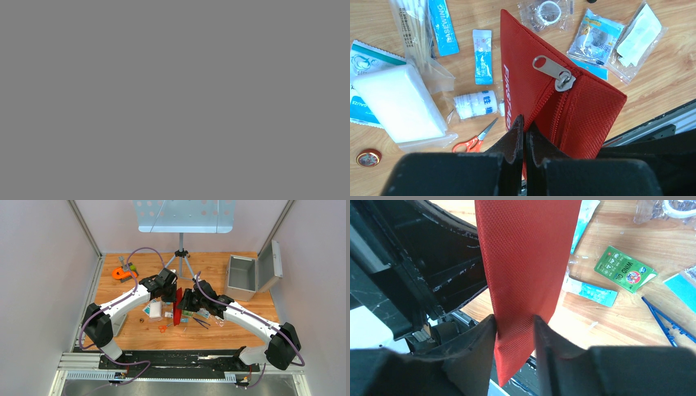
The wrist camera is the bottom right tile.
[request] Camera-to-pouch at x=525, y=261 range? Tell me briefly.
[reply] Close to 0.116m.
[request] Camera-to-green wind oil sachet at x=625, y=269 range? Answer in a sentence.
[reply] I'd say 0.210m.
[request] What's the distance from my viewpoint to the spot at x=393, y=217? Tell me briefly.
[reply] Close to 0.084m.
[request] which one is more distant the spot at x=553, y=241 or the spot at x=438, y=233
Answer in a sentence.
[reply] The farther one is the spot at x=553, y=241.
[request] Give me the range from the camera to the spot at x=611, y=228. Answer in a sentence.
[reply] The depth is 0.225m.
